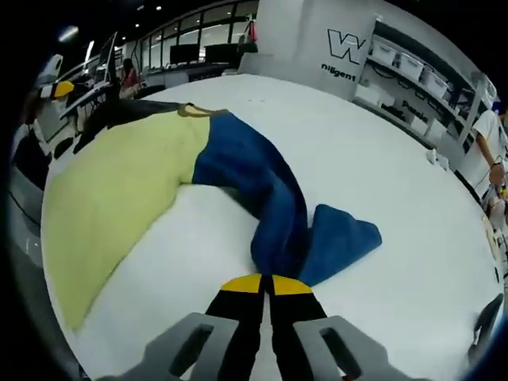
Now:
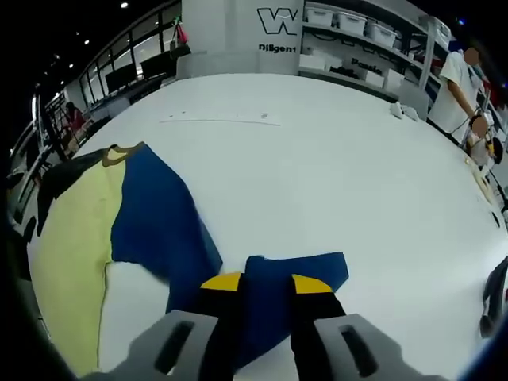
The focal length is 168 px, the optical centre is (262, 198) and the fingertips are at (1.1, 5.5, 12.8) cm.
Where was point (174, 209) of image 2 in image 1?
[266, 160]
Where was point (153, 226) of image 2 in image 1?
[244, 165]
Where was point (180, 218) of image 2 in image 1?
[272, 167]
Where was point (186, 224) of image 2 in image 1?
[281, 172]
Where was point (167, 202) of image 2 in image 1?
[259, 154]
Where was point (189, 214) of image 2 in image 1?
[282, 167]
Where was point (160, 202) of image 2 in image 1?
[252, 153]
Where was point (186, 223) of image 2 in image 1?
[280, 172]
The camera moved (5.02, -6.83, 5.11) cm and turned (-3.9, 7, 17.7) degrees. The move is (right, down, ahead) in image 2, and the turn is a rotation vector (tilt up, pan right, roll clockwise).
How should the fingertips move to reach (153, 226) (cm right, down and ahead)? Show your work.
Same point in image 1: (244, 165)
Lens distortion: too large to triangulate
Estimated depth ≈ 14.1 cm
Right of the camera ≈ -10.9 cm
Down from the camera ≈ 2.8 cm
From the fingertips = (right, down, depth) − fingertips = (-10.9, 2.8, 14.1) − (1.1, 5.5, 12.8) = (-12.0, -2.7, 1.3) cm
Between the fingers? no
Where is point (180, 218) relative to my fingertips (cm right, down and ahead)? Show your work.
Same point in image 1: (272, 167)
Lens distortion: small
With the camera's turn undone = (272, 167) rotated by (3.9, -7, -17.7) degrees = (240, 157)
Shift in y = 157 − 218 = -61 px
Pixels from centre = 157 − 198 = -41 px
Depth = (focal length × move down − pixels from centre × move ahead) ÷ shift = (168 × (-6.83) − (-41) × 5.11) ÷ (-61) = (-1147.44 − (-209.51)) ÷ (-61) = -937.93 ÷ (-61) = 15.4 cm
Right of the camera ≈ -8.3 cm
Down from the camera ≈ 2.0 cm
From the fingertips = (right, down, depth) − fingertips = (-8.3, 2.0, 15.4) − (1.1, 5.5, 12.8) = (-9.4, -3.5, 2.6) cm
Between the fingers? no
